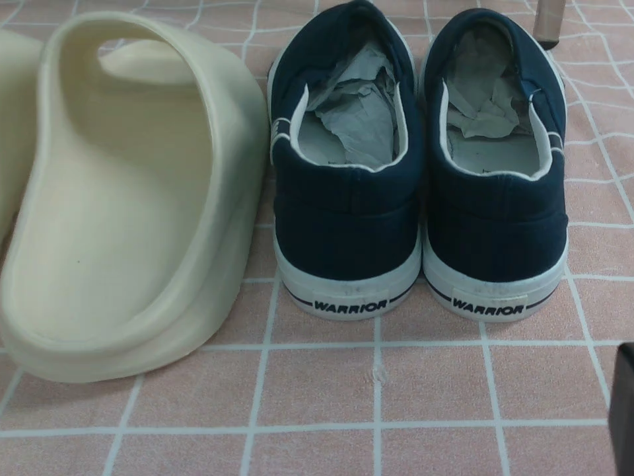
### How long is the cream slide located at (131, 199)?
roughly 6.5 inches

